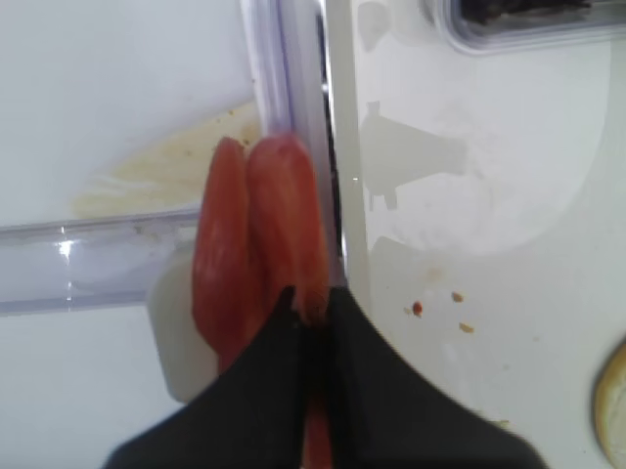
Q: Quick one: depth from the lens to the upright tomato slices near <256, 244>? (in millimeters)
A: 126 mm
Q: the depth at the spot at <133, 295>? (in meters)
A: 0.183 m
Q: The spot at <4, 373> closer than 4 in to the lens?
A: nope
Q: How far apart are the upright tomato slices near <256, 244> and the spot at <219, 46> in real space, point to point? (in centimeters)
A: 6.7 cm
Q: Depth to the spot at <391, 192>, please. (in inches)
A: 6.5 in
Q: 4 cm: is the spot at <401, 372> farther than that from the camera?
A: yep
